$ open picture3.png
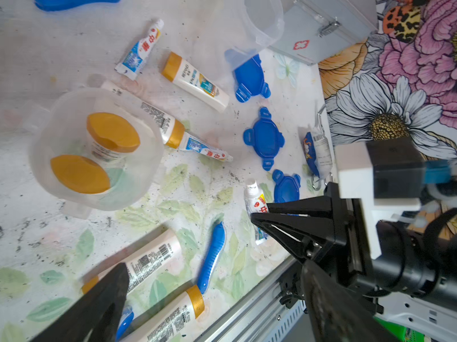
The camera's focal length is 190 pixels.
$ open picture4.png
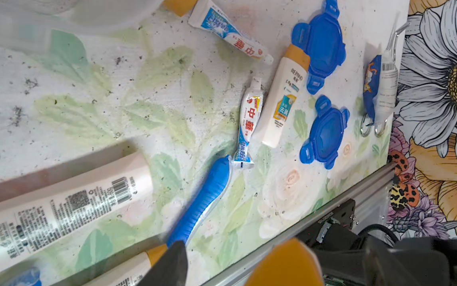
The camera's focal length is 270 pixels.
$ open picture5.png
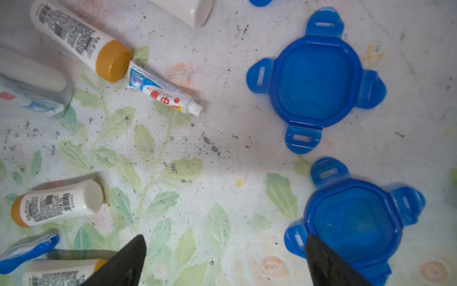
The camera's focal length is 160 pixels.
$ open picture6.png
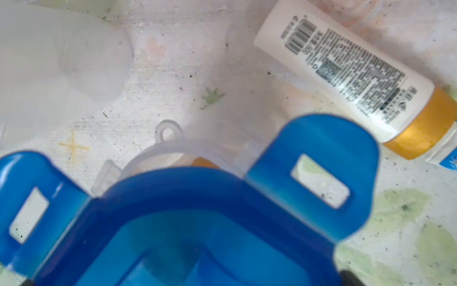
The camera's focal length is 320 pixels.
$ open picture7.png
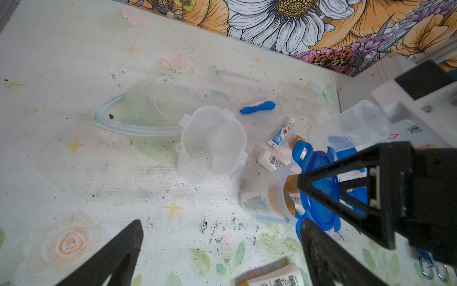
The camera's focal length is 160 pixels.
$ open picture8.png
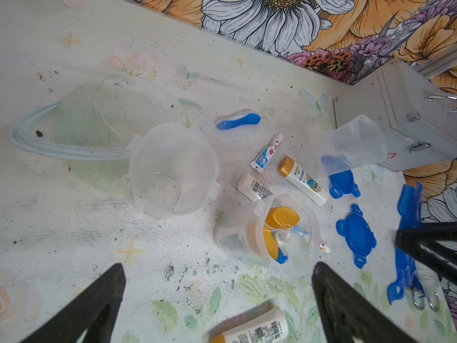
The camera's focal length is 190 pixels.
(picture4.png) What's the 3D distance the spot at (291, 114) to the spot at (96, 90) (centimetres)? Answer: 22.9 cm
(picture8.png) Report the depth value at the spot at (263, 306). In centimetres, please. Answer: 31.0 cm
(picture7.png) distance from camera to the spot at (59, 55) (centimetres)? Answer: 29.0 cm
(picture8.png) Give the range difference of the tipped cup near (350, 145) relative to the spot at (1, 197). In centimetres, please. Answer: 12.5 cm
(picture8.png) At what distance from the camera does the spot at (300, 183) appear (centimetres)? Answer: 39.4 cm
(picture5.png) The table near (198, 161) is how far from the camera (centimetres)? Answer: 18.6 cm
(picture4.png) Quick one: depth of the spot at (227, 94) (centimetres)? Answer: 28.8 cm
